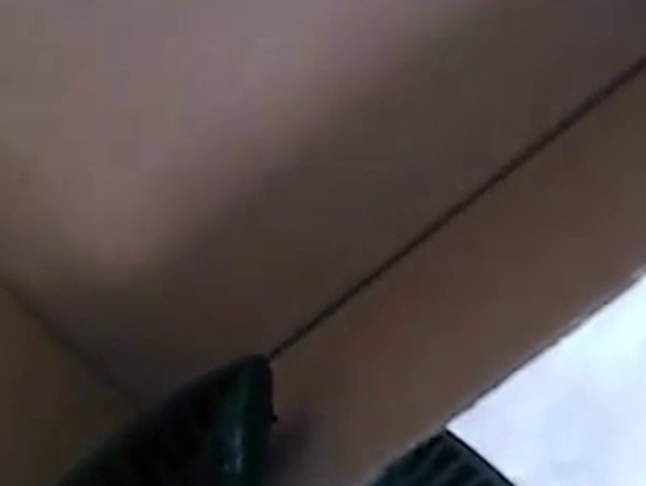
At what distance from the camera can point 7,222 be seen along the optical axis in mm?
155

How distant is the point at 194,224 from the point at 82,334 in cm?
2.8

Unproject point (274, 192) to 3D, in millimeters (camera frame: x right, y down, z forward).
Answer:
(-8, -8, 161)

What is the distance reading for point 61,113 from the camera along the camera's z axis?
0.15 m

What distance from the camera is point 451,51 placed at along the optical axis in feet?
0.53

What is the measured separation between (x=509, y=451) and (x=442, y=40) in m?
0.08

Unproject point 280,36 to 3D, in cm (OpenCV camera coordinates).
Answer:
(-0.7, -3.4, 15.6)

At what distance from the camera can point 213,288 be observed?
16.4 cm

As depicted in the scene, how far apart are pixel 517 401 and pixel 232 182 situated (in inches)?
2.92

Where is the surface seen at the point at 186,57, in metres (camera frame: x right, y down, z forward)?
(-0.022, -0.030, 0.155)

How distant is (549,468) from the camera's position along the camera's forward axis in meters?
0.19

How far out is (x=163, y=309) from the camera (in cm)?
16.4

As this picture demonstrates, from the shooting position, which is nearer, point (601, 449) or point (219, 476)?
point (219, 476)

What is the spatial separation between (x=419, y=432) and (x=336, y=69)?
0.225ft

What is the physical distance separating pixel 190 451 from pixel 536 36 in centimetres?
9.1

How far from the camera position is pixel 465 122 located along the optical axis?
162 millimetres

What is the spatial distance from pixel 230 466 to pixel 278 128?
6.2 centimetres

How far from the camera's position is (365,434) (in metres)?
0.12

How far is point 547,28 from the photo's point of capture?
0.16m
